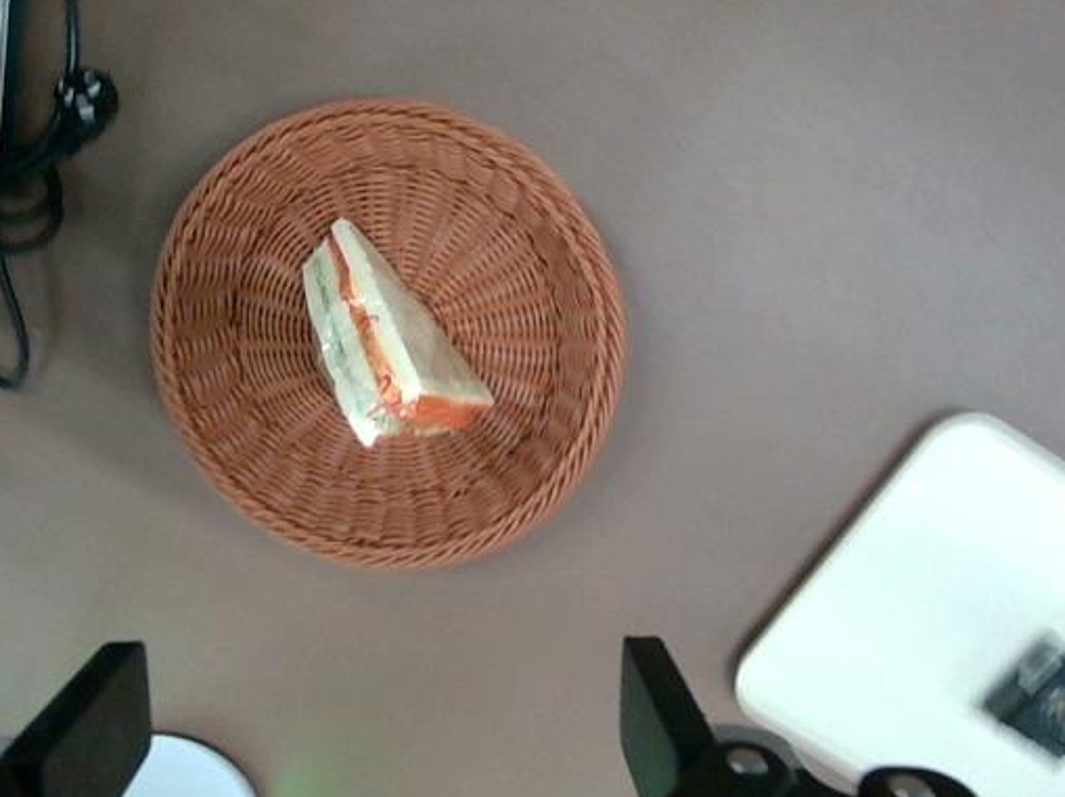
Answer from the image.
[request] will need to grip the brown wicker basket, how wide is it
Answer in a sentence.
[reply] Side to side, the width of the brown wicker basket is about 0.291 meters.
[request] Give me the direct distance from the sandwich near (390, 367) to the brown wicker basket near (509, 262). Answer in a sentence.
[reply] A straight line from the sandwich near (390, 367) to the brown wicker basket near (509, 262) would be 0.125 meters long.
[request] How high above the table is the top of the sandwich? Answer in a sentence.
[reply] Measured up from the table, the highest point of the sandwich is at 0.124 meters.
